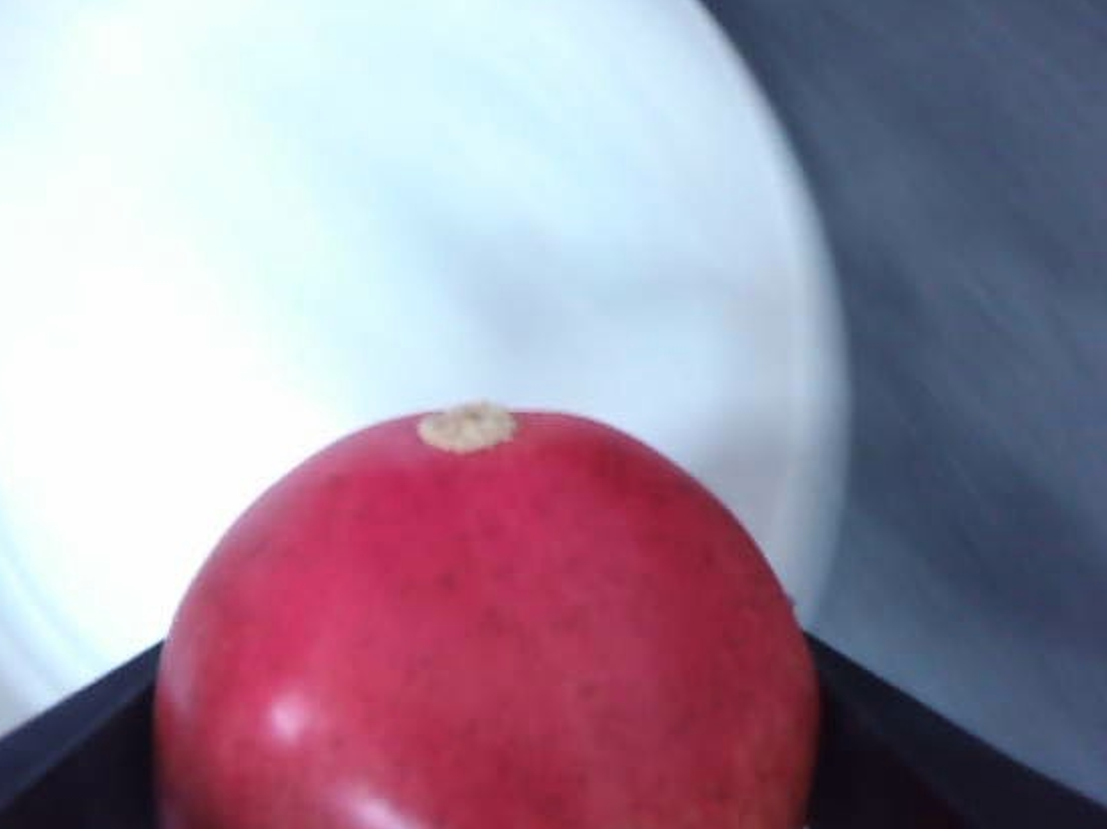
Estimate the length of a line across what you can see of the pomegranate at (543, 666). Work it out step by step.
Actual span: about 7.0 cm
Opposite edges: (160, 666), (812, 666)
Apparent span = 812 - 160 = 652 px
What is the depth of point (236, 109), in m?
0.189
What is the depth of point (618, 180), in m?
0.177
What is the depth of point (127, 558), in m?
0.203
